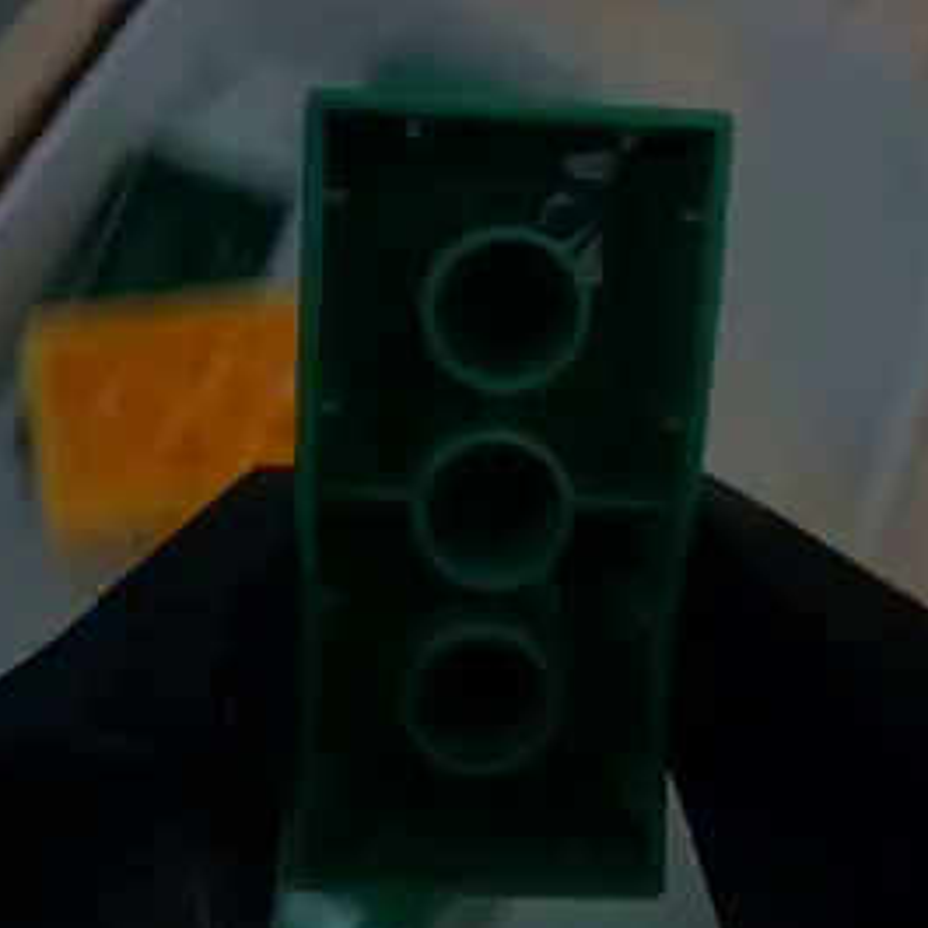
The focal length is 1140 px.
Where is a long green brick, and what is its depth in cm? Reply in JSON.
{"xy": [516, 390], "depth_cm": 9.0}
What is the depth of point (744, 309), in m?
0.257
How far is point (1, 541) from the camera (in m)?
0.202
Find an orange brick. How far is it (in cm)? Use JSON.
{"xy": [162, 411], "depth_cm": 16.9}
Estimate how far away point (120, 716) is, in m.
0.061
